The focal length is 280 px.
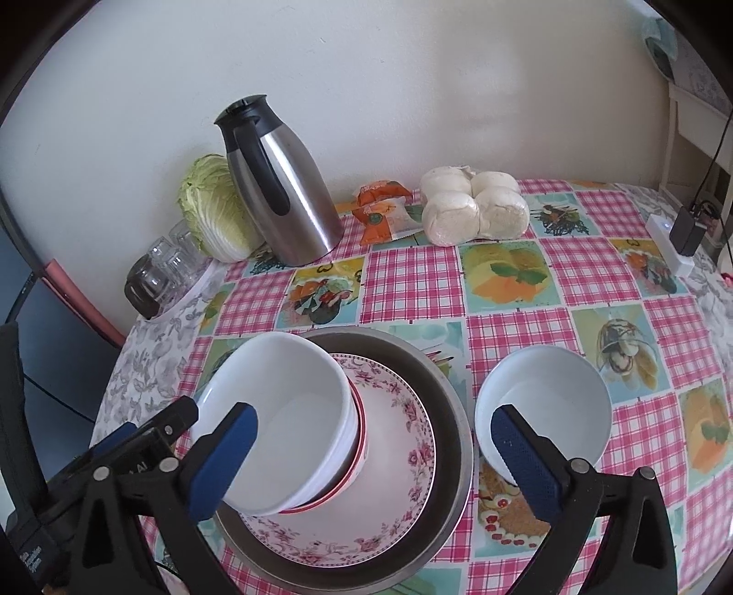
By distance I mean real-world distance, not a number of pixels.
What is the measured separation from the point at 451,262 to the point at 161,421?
34.3cm

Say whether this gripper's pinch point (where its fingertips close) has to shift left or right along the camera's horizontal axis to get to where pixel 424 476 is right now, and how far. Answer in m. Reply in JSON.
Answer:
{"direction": "right", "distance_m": 0.036}

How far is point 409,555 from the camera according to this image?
5.32 inches

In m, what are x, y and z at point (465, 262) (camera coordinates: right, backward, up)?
(0.119, -0.340, 0.077)

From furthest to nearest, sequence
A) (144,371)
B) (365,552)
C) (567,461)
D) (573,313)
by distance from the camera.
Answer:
1. (144,371)
2. (573,313)
3. (365,552)
4. (567,461)

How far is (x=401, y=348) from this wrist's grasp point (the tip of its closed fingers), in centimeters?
10.7

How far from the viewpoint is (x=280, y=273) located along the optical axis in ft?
1.465

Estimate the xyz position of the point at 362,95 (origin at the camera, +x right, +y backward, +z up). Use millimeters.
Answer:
(-17, -368, 392)

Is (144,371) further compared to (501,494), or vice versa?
(144,371)

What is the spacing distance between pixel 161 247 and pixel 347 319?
55.9cm

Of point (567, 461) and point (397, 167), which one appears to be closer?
point (567, 461)

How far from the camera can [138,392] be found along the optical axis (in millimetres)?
383

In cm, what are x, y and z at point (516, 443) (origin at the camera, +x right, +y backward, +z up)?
(5.1, -8.4, -4.3)

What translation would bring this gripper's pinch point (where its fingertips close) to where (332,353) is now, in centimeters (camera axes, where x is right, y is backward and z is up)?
(-3.7, -12.6, 0.9)

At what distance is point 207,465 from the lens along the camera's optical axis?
68mm

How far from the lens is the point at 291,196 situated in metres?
0.350

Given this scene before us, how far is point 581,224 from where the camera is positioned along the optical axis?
0.328 meters

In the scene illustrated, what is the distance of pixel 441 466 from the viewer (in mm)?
170

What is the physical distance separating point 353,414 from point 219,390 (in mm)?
104

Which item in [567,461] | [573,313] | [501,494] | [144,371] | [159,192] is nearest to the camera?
[567,461]

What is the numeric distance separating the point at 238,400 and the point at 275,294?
247mm

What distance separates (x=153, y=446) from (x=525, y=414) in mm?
250

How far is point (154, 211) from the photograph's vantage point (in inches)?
21.82

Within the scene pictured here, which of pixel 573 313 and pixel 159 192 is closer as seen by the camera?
pixel 573 313

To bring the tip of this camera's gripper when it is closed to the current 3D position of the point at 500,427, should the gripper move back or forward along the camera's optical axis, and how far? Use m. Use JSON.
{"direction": "back", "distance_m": 0.031}

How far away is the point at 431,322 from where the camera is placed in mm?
307

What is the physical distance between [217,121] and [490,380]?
1.431 ft
